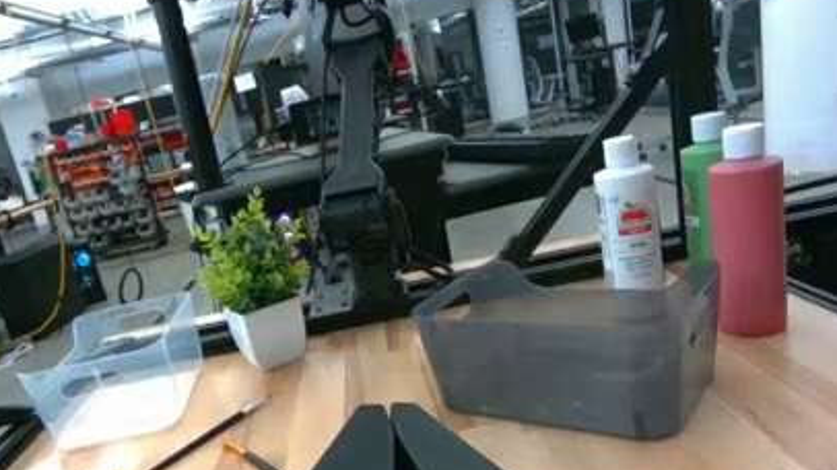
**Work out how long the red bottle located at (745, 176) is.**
166 mm

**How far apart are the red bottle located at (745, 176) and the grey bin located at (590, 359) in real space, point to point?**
203 mm

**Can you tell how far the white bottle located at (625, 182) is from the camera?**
545 mm

